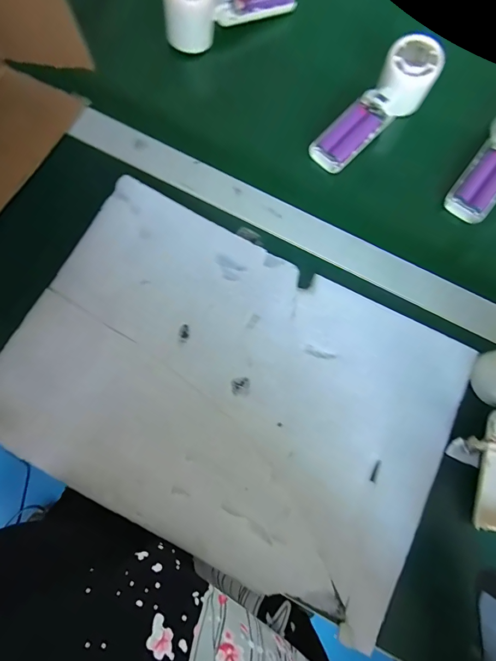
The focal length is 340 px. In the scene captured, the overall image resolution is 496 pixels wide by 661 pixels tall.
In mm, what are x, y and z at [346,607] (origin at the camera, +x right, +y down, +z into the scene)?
(83, 233, 286)

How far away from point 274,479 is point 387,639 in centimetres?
18.4

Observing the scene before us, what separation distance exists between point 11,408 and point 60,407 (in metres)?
0.043

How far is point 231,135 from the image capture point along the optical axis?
539mm

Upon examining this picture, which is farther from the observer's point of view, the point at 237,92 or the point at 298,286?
the point at 237,92

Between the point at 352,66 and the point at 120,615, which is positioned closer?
the point at 120,615

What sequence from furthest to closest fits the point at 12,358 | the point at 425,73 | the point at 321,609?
1. the point at 425,73
2. the point at 12,358
3. the point at 321,609

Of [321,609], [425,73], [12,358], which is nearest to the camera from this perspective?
[321,609]

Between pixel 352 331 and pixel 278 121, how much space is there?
0.408 metres

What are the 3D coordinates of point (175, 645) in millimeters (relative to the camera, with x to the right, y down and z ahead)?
(-46, 199, 215)

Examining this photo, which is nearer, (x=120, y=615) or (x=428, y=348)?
(x=120, y=615)

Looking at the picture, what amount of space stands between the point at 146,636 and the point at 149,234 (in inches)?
12.71

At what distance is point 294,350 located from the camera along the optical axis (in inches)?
13.10

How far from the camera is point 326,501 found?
0.988 feet

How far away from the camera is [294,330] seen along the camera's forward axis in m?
0.337

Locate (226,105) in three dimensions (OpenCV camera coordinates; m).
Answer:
(-0.031, -0.334, 0.505)

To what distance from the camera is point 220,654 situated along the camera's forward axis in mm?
215

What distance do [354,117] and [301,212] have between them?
0.121 meters

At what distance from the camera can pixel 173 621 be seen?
0.225m

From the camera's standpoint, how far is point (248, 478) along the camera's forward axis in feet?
0.992

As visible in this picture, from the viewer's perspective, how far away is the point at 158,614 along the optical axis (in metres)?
0.226

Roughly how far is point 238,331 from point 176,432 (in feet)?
0.362

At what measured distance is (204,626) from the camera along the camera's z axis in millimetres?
227
